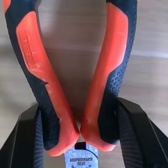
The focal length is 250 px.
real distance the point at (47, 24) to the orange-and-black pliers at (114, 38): 3.7 cm
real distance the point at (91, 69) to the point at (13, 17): 4.9 cm
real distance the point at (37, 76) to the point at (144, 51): 5.9 cm
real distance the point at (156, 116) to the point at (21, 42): 8.4 cm
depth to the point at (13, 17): 11.0 cm
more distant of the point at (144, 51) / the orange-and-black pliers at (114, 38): The point at (144, 51)
